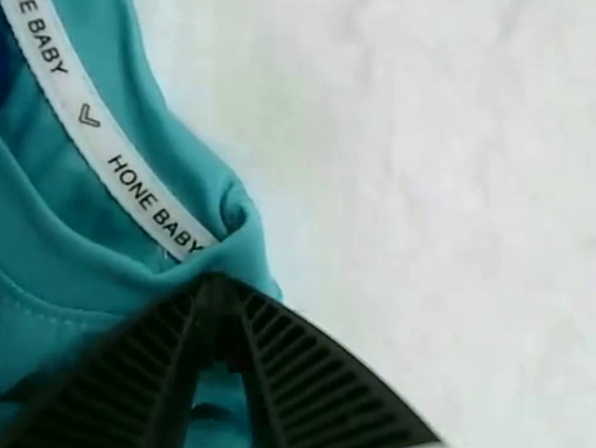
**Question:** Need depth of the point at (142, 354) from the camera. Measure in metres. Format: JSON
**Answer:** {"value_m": 0.099}

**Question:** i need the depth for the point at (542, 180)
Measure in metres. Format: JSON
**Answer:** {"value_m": 0.126}

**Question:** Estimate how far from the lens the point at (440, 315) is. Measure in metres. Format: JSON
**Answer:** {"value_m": 0.131}

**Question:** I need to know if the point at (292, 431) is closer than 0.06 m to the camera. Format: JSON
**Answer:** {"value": false}

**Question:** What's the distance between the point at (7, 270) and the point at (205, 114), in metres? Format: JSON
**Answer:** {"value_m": 0.056}

